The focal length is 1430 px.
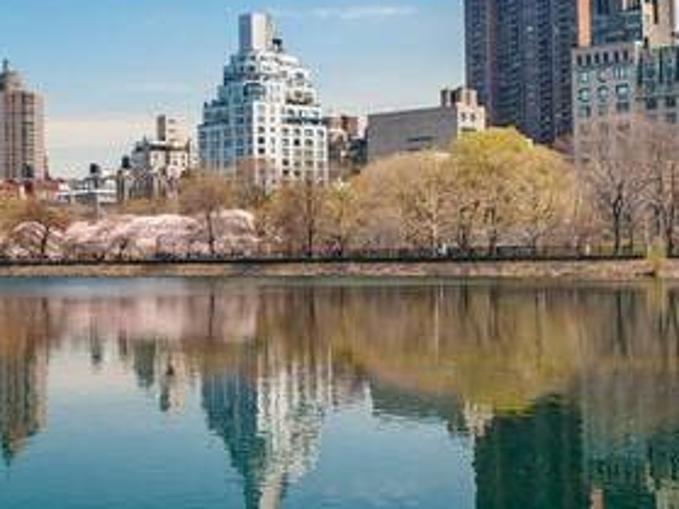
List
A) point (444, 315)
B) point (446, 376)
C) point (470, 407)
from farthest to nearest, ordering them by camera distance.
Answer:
point (444, 315) → point (446, 376) → point (470, 407)

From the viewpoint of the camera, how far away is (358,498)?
25774mm

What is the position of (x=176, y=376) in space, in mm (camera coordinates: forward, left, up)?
(44512, 5075, -3782)

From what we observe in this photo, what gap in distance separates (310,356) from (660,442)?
805 inches

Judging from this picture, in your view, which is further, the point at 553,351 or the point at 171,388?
the point at 553,351

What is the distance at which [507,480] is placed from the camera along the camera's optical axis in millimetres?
26964

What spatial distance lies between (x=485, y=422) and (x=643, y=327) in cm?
2588

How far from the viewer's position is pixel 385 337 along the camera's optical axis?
56362 mm

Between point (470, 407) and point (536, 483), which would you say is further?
point (470, 407)

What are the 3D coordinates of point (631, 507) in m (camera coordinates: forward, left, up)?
(24.57, -4.95, -4.29)

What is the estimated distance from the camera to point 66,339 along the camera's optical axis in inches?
2287

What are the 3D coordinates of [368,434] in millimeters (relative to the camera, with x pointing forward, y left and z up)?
(32527, -655, -4067)

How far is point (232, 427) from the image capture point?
3389 centimetres

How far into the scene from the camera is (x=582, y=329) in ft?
189

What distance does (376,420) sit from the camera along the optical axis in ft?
114

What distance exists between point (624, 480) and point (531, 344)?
25467mm

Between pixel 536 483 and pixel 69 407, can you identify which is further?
pixel 69 407

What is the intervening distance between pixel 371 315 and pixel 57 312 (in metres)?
18.2

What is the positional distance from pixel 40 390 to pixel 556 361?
1627 cm

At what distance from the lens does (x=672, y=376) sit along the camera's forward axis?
136 ft

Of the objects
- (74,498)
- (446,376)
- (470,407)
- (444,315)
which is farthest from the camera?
(444,315)

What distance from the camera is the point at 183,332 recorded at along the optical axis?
61.6m

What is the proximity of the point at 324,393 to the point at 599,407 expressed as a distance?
7.99 m
